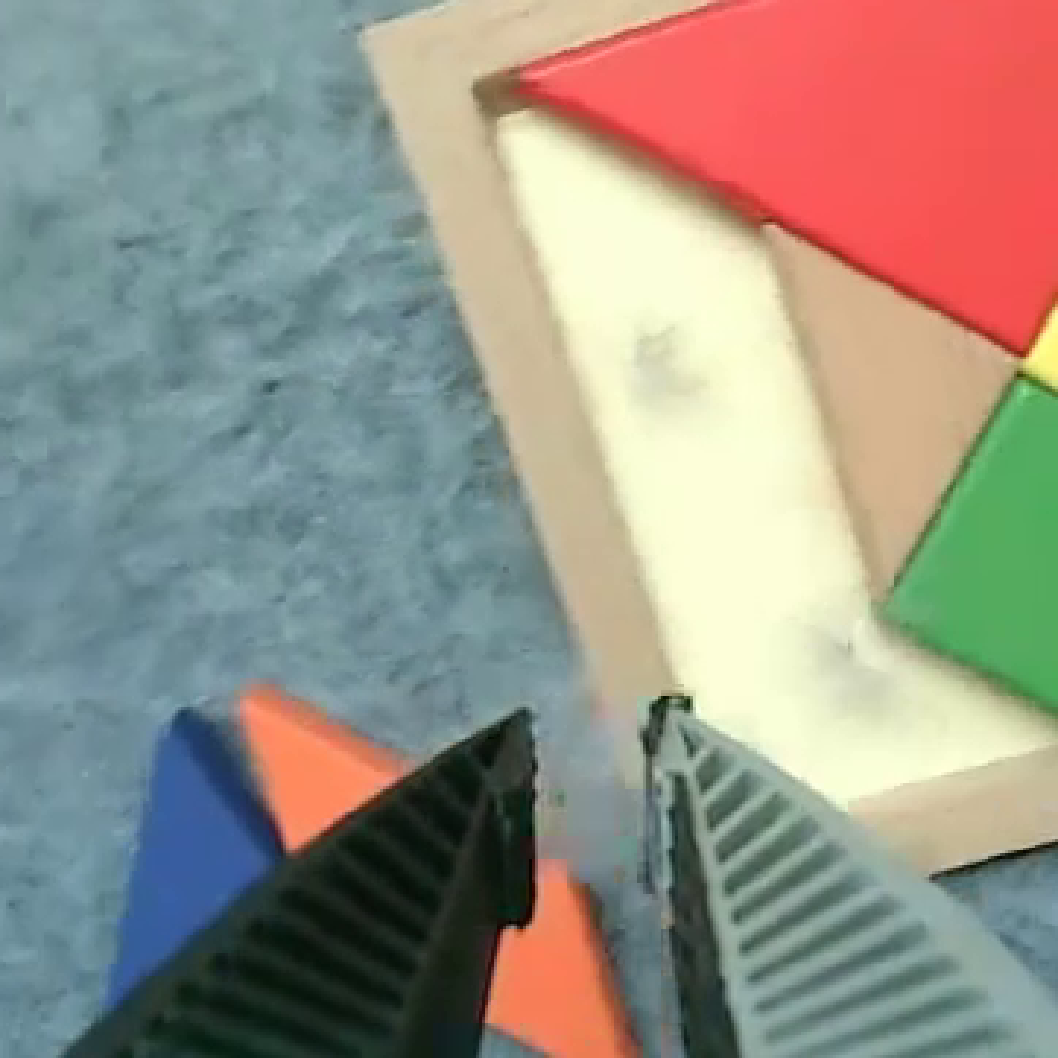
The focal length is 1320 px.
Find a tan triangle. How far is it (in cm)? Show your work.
Position in the image: (910, 381)
Edge pixels: (822, 411), (1009, 355)
Size in the image = sqrt((1009 - 822)**2 + (411 - 355)**2) = 195 px
Actual size ~ 2.3 cm
Depth = focal length * actual size / size in the image = 1320 * 2.3 / 195 = 15.6 cm
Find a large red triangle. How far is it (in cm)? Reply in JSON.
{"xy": [936, 103], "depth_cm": 15.4}
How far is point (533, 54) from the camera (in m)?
0.154
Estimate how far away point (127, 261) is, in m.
0.167
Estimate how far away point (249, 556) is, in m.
0.174
